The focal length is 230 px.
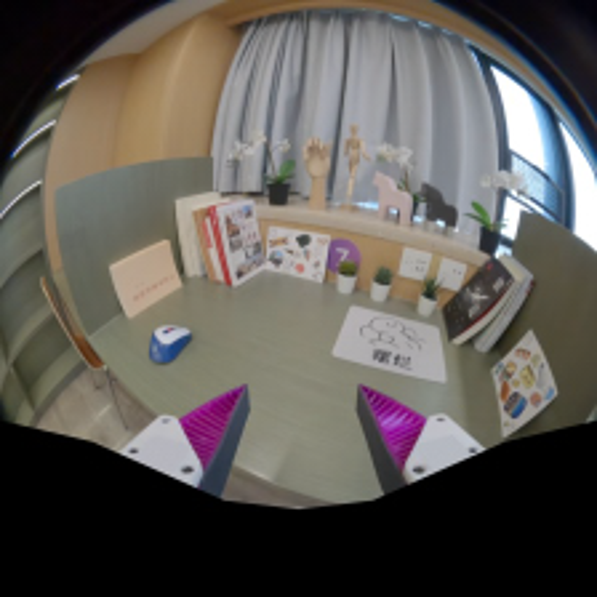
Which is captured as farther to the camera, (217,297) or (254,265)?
(254,265)

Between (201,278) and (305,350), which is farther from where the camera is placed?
(201,278)

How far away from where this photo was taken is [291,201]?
0.864 m

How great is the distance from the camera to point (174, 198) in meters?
0.598

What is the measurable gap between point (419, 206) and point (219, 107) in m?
1.066

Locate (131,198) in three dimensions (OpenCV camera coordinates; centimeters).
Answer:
(-44.4, -26.4, 45.5)

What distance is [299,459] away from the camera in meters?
0.271

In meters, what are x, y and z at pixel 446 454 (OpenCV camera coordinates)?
(0.059, 0.062, 0.061)

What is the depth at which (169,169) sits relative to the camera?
53.4cm

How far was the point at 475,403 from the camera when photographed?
1.080ft

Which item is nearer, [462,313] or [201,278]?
[462,313]

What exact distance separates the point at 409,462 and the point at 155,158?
3.891 ft

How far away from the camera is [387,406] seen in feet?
0.390

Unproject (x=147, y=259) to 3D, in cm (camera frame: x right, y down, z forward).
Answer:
(-42.3, -10.6, 54.9)

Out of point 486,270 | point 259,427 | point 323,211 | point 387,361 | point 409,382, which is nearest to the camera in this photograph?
point 259,427

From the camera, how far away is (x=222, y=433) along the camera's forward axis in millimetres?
94

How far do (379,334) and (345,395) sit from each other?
20.4cm

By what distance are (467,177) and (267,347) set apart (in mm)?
996

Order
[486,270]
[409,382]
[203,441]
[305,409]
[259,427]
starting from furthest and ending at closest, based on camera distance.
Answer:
[486,270] > [409,382] > [305,409] > [259,427] > [203,441]

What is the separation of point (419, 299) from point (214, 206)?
2.055ft

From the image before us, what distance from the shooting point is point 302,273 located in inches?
29.46

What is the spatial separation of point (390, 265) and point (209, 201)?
2.012 feet

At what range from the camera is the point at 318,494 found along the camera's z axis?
0.728ft
